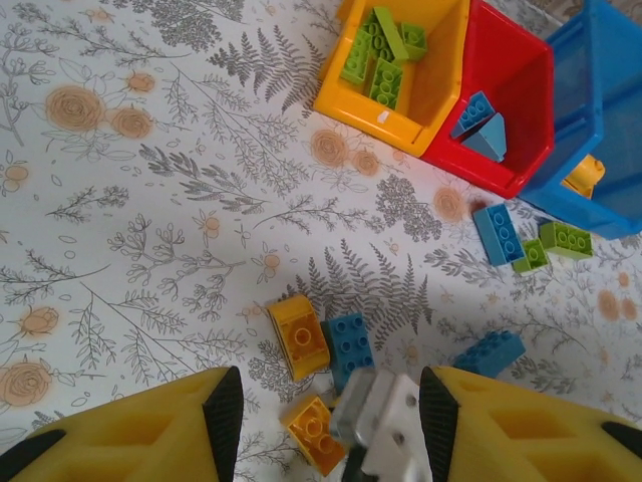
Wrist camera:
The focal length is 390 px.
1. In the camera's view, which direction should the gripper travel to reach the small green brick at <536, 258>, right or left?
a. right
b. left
a. right
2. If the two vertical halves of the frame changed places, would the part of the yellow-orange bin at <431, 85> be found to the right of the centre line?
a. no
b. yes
a. no
